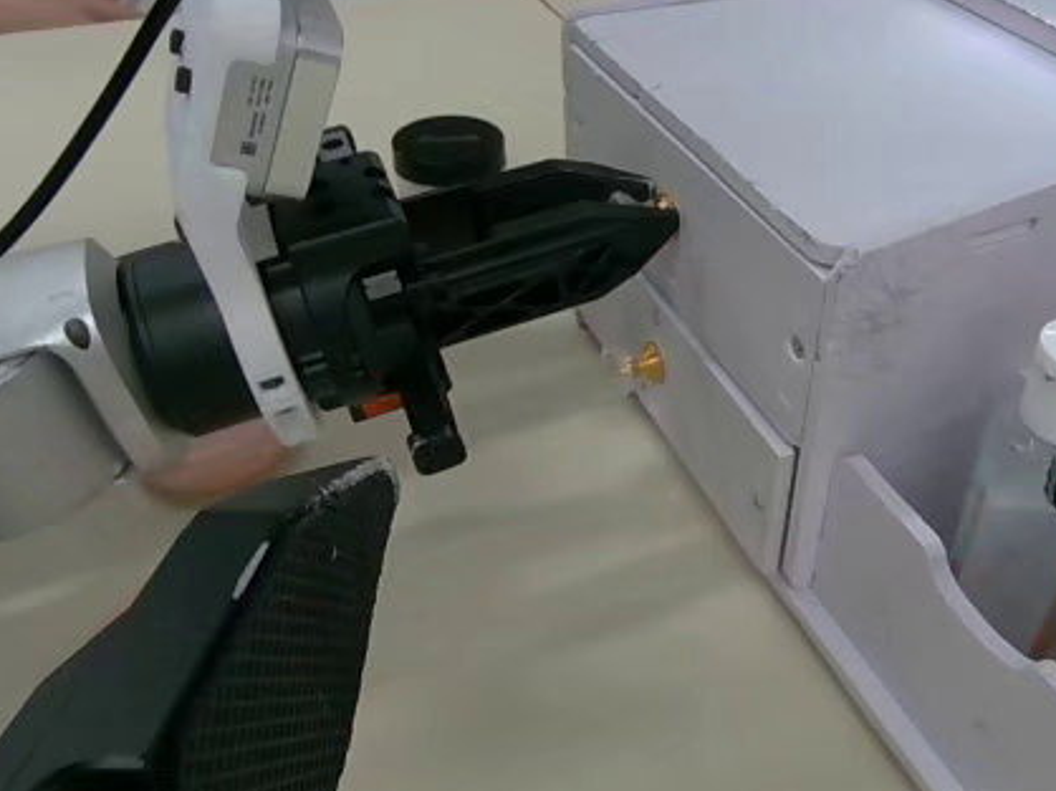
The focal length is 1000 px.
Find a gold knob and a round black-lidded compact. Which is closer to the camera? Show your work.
Gold knob: at (648, 367), depth ≈ 31.1 cm
Round black-lidded compact: at (450, 150), depth ≈ 44.8 cm
Comparison: 31.1 < 44.8
Closer to the camera: gold knob
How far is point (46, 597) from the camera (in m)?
0.282
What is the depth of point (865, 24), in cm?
31.6
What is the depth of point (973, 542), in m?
0.234
